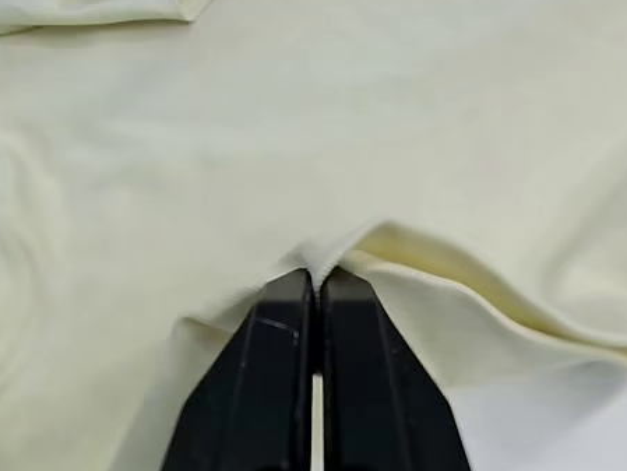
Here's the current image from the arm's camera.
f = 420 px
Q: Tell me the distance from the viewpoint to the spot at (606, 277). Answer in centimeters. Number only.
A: 13.7
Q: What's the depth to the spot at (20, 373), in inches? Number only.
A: 6.6
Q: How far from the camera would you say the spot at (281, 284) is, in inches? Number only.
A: 3.3
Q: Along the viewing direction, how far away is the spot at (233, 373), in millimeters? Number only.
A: 64
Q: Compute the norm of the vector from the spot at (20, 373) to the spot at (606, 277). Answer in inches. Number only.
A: 8.6
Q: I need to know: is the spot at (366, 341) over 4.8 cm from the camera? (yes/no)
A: Yes.
